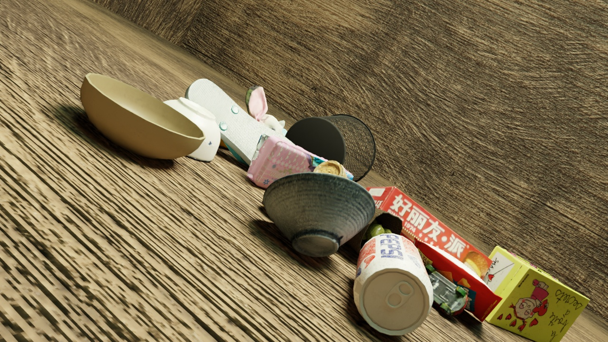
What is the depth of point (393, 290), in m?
0.439
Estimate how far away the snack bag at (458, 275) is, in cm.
68.7
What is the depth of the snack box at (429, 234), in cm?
78.4
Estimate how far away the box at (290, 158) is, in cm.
76.7
